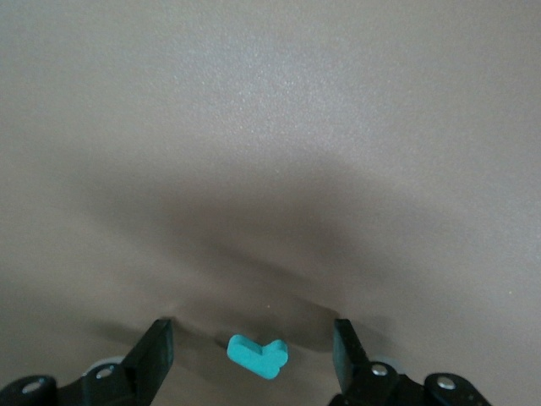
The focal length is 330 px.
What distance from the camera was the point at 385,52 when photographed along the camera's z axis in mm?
130

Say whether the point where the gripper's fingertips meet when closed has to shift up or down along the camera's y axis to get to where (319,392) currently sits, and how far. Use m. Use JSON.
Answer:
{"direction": "down", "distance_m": 0.026}

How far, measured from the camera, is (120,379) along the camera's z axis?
10.4 centimetres

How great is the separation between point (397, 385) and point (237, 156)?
101mm

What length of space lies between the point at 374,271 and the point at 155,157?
107 millimetres

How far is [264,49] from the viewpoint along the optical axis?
0.428ft

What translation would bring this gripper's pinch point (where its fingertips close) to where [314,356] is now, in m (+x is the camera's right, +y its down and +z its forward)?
(0.030, 0.008, -0.012)

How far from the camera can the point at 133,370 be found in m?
0.12

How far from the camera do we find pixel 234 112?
13.5 cm

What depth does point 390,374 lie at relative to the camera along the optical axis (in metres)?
0.11

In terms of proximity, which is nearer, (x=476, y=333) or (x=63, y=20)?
(x=63, y=20)

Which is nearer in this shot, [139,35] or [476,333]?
[139,35]

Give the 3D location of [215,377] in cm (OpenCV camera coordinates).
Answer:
(-2.7, 8.1, 15.5)

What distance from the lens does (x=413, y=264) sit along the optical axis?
0.14 m

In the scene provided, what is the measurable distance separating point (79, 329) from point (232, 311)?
0.07 m

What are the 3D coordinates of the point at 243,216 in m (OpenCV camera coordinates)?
(-0.013, 0.004, 0.142)

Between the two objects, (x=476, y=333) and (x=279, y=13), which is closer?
(x=279, y=13)

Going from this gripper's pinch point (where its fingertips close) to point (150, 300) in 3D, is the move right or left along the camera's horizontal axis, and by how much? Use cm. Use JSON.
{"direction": "left", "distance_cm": 4.6}

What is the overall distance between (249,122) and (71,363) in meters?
0.14

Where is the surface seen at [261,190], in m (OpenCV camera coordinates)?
(-0.005, -0.007, 0.140)

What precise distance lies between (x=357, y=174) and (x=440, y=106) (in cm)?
4.3

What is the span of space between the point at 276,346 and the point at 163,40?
0.14 m

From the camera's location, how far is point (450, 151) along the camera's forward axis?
0.14 meters

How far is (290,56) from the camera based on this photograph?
131 millimetres

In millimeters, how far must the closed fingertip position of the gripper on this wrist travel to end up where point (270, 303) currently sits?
26
